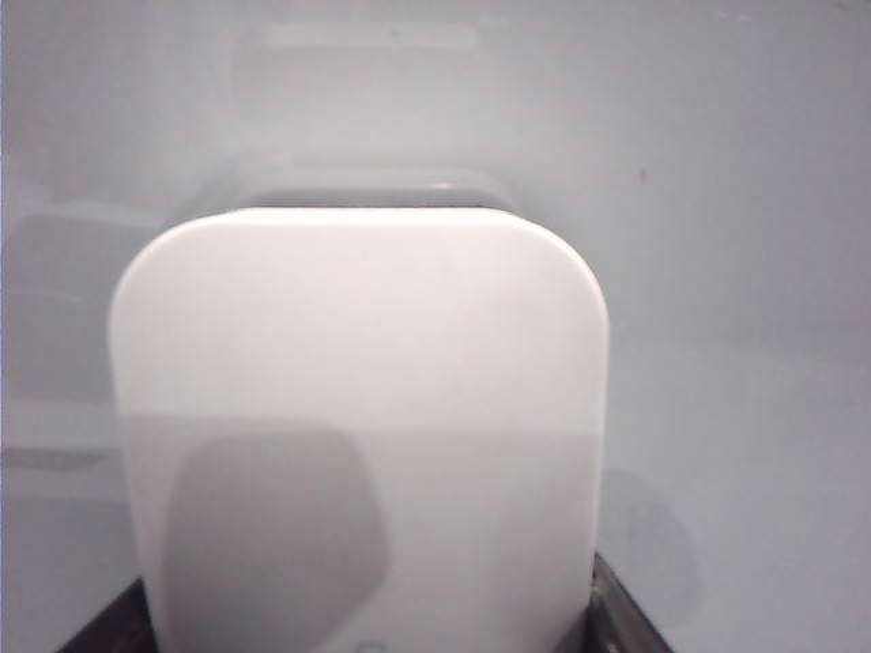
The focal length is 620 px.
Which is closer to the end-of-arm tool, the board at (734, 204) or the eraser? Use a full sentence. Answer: From the fingertips, the nearer of the board and the eraser is the eraser.
